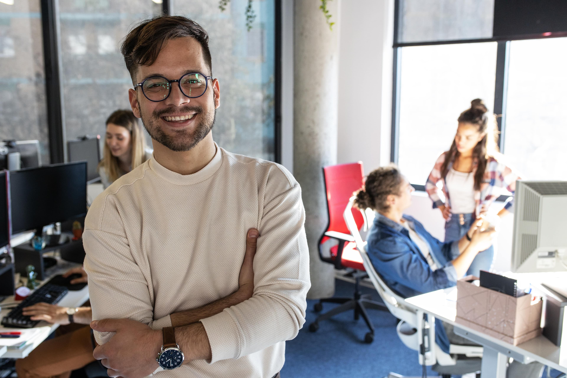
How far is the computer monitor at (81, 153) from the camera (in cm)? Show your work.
Endpoints: (87, 135), (87, 180)
Real size ≈ 36.0 cm
Apparent size = 180 - 135 = 45 px
Focal length ≈ 490 px
Distance from the camera = focal length · real size / apparent size = 490 · 36.0 / 45 = 392.0 cm
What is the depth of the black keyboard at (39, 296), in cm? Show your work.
Endpoints: (12, 327), (60, 285)
Real size ≈ 28.7 cm
Apparent size = √((60 - 12)² + (327 - 285)²) = 64 px
Distance from the camera = focal length · real size / apparent size = 490 · 28.7 / 64 = 219.7 cm
